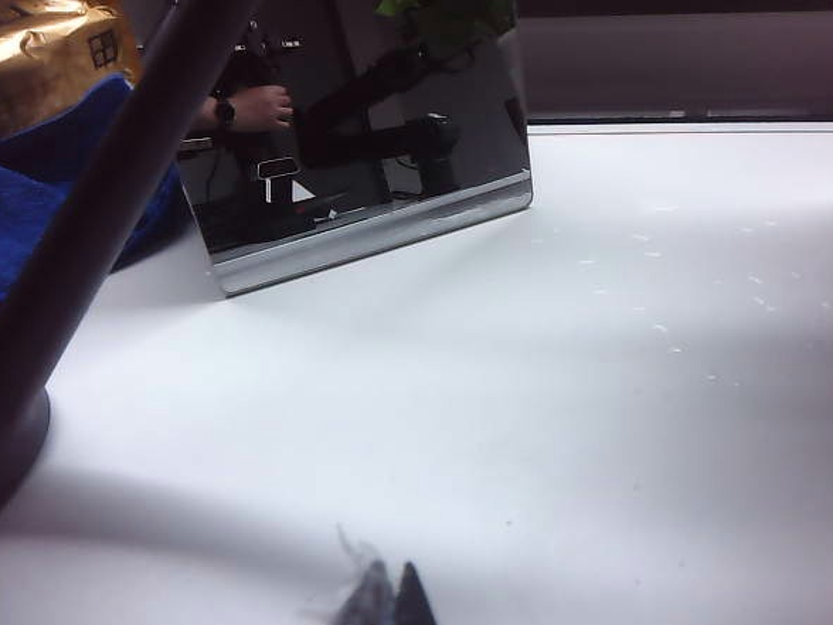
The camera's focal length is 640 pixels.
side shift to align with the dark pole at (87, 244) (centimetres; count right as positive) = -11.2
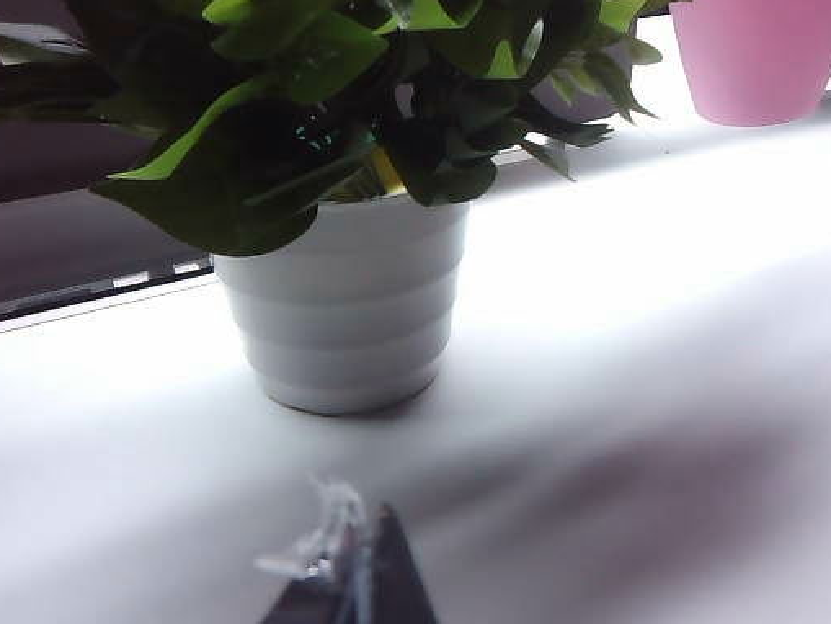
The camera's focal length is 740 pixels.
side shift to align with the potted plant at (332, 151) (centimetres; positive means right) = -3.3
